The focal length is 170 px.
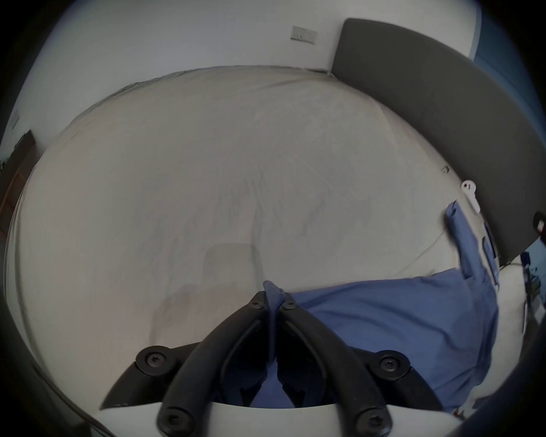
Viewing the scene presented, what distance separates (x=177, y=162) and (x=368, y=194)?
0.23 meters

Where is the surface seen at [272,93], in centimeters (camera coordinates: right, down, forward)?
(-0.1, -29.8, 32.3)

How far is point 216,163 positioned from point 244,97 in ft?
0.75

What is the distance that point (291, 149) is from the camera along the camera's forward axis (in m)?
0.20

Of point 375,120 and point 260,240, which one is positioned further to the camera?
point 375,120

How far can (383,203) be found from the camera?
17.7 cm

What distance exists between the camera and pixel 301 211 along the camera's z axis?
5.94 inches

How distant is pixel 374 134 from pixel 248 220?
1.096 ft

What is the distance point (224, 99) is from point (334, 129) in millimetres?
225

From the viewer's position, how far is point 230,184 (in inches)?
6.18

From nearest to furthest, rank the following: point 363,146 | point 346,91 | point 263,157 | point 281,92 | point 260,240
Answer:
point 260,240, point 263,157, point 363,146, point 281,92, point 346,91

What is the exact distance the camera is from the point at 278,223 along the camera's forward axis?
0.14 m

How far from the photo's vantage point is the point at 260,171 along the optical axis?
0.17 meters

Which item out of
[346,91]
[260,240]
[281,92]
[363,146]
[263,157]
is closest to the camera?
[260,240]

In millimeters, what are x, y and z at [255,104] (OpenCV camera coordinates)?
(-34, -218, 269)

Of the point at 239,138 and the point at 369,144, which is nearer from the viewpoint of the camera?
the point at 239,138

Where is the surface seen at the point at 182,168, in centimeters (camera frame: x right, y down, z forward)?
(-10.0, -5.5, 16.1)

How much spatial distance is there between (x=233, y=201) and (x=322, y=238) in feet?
0.28

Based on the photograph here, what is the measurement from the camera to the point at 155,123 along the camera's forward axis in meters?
0.21

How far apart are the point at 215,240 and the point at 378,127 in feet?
1.43

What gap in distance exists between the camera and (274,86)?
359 millimetres

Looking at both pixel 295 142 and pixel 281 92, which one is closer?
pixel 295 142

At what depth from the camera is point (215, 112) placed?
23.8 centimetres
